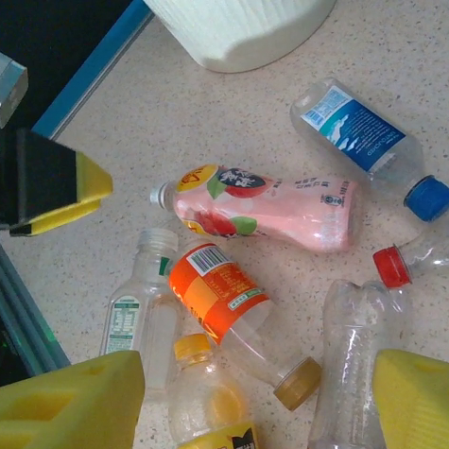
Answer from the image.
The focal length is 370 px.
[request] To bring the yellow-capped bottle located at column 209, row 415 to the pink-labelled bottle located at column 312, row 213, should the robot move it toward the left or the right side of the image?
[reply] right
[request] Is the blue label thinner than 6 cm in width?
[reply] yes
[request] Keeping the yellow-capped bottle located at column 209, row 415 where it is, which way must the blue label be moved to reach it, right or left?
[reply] left
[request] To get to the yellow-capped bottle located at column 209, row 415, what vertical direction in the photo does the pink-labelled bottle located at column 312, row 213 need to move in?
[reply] down
